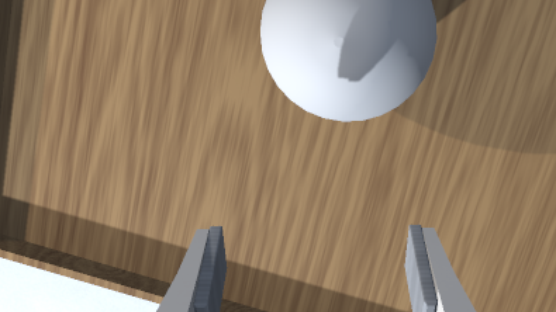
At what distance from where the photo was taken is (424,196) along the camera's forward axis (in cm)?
16.6

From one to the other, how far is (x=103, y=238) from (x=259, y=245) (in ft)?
0.156

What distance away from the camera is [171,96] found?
17.3 centimetres

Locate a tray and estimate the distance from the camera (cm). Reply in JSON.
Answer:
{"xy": [320, 210], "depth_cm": 17.3}

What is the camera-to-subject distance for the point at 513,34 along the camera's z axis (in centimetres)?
15.0

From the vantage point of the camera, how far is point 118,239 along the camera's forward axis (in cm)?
18.8

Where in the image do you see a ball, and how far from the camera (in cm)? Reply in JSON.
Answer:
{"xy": [348, 31], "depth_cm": 11.9}

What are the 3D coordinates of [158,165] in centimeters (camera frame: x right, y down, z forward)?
(-3.4, 0.3, 17.9)

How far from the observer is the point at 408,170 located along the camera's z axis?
6.49 inches

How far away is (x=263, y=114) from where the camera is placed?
0.169 meters

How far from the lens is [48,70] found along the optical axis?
178mm

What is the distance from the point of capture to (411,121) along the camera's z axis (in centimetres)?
16.1

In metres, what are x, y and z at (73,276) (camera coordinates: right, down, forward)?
(-0.059, 0.035, 0.185)
